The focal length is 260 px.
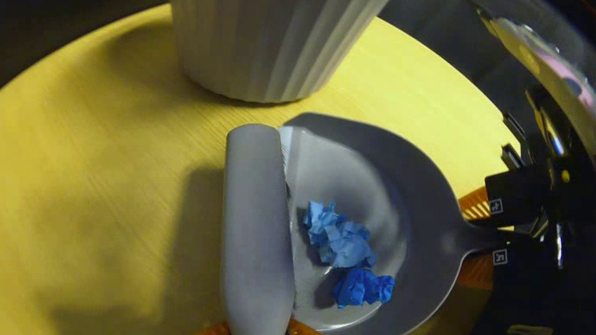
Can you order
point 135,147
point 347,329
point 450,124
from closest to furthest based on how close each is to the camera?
1. point 347,329
2. point 135,147
3. point 450,124

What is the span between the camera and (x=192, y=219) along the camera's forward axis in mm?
207

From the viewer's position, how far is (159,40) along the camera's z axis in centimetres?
31.3

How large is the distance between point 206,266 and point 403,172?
0.206 metres

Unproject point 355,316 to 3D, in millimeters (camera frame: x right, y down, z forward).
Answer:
(56, 143, 184)

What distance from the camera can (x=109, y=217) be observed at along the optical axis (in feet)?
0.611

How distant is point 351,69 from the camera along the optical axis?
14.31 inches

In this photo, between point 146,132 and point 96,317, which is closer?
point 96,317

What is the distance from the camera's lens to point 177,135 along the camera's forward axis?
24.3 cm

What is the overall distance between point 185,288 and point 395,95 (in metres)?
0.390

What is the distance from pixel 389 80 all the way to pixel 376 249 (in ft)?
0.991

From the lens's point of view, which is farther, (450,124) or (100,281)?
(450,124)

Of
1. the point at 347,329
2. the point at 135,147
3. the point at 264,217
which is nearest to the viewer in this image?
the point at 264,217

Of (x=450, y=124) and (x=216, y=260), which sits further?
(x=450, y=124)

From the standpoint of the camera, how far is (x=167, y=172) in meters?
0.221

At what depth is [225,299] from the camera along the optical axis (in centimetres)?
10.0

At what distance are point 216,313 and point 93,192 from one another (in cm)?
18.0

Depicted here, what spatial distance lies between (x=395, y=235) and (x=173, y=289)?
0.210 metres

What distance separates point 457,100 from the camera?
40.2cm

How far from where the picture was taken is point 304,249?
0.201 meters

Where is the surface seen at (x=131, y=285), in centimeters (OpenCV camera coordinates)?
(-14.3, 11.2, 16.4)

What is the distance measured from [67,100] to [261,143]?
30.1 centimetres

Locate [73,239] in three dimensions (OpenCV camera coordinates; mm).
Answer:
(-212, 69, 164)
